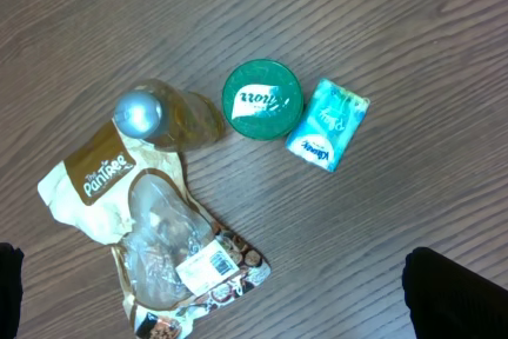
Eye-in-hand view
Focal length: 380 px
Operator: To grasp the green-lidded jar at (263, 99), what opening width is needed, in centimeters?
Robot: 6.3
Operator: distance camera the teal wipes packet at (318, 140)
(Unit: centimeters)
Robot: 35.2
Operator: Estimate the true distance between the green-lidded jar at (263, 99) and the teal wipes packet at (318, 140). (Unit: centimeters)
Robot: 8.4
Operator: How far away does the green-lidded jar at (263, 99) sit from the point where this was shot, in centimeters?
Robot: 29.9
